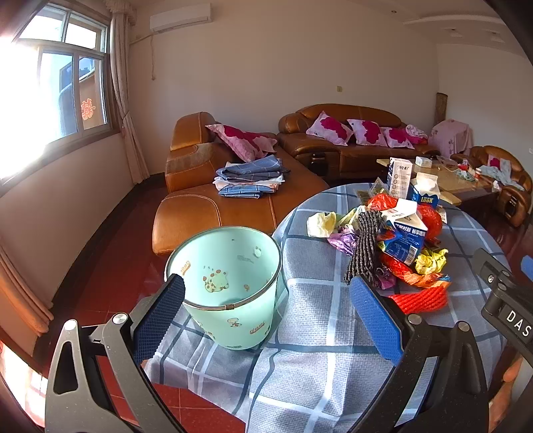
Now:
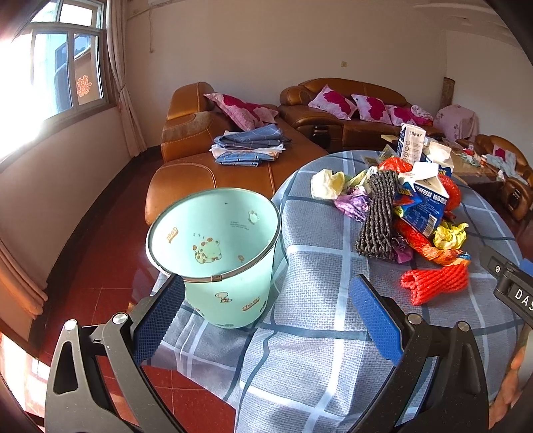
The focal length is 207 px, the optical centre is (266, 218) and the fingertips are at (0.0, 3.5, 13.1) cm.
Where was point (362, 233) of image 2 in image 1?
[349, 267]
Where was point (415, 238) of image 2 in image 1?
[397, 267]
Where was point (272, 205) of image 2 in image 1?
[274, 242]
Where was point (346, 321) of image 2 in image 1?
[336, 338]
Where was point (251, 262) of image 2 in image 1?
[257, 293]
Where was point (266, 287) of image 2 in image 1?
[270, 314]
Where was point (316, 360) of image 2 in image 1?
[314, 371]
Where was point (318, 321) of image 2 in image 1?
[314, 339]
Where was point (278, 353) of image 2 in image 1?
[282, 367]
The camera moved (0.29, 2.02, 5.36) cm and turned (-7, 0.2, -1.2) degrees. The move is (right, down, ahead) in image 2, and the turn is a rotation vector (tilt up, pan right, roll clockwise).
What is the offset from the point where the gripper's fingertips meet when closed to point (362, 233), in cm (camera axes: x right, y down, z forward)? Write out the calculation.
In image 1: (349, 267)
Lens distortion: too large to triangulate
Estimated depth ~ 22.2 cm
Right of the camera ~ 11.2 cm
Down from the camera ~ 1.7 cm
From the fingertips = (right, down, depth) - fingertips = (11.2, 1.7, 22.2) - (0.0, 3.5, 13.1) = (11.2, -1.8, 9.1) cm
Between the fingers? no
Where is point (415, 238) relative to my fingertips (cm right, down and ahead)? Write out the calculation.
In image 1: (397, 267)
Lens distortion: too large to triangulate
Estimated depth ~ 21.8 cm
Right of the camera ~ 19.6 cm
Down from the camera ~ 2.6 cm
From the fingertips = (right, down, depth) - fingertips = (19.6, 2.6, 21.8) - (0.0, 3.5, 13.1) = (19.6, -0.9, 8.7) cm
Between the fingers? no
